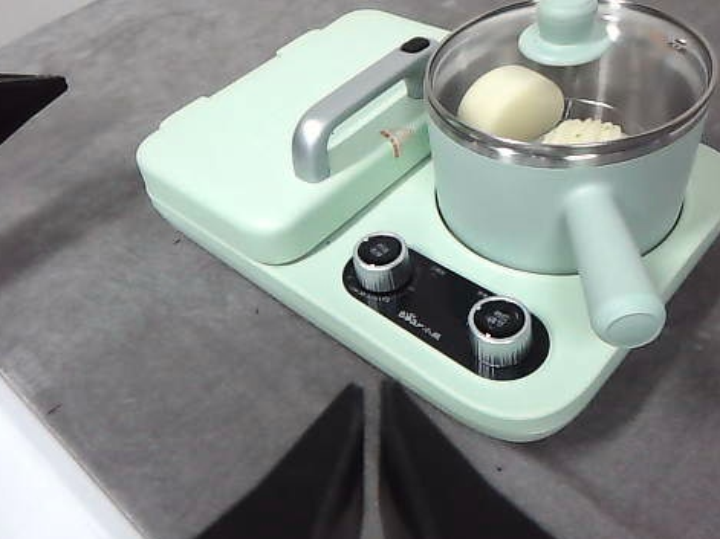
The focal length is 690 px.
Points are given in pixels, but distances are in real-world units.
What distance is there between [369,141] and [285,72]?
0.126 meters

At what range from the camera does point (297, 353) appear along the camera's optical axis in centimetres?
45.6

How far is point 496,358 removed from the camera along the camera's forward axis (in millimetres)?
356

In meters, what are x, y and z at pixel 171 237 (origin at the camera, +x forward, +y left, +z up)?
(0.556, 0.151, 0.026)

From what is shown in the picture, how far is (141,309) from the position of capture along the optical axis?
506mm

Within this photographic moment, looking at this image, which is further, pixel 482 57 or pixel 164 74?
pixel 164 74

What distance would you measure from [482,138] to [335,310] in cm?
13.1

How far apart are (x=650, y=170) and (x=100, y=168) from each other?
0.486m

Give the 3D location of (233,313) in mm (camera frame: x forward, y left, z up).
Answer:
(489, 89, -31)

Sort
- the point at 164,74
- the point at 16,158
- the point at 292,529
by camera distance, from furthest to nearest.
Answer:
1. the point at 164,74
2. the point at 16,158
3. the point at 292,529

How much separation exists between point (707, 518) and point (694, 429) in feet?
0.163

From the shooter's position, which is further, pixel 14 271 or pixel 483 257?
pixel 14 271

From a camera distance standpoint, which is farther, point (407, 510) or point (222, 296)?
point (222, 296)

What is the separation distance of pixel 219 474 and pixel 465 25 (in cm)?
30.7

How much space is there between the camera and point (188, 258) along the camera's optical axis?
1.756ft

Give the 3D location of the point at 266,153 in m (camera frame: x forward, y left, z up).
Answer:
(0.466, 0.063, 0.079)

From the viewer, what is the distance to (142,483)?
1.345ft

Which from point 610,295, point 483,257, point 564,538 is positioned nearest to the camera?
point 610,295

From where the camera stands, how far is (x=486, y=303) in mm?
368

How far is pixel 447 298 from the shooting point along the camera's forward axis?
15.58 inches

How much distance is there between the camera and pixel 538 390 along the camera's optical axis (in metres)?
0.349

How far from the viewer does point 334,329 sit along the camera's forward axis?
0.414 meters

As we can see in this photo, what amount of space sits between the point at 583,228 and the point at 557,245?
43mm
